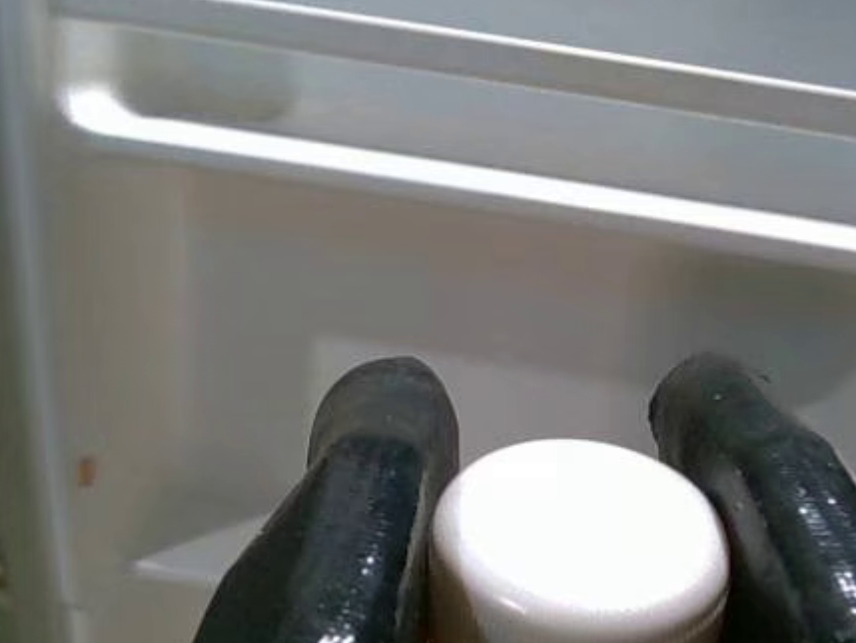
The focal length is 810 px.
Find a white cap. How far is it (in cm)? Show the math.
Location: (579, 556)
Opposite edges: (432, 580), (718, 628)
Span in the image = √((718 - 432)² + (628 - 580)²) = 290 px
Physical span ≈ 2.4 cm
Distance = focal length × physical span / span in the image = 810 × 2.4 / 290 = 6.7 cm
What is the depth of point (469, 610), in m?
0.07
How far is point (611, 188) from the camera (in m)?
0.30
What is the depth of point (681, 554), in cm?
6.9
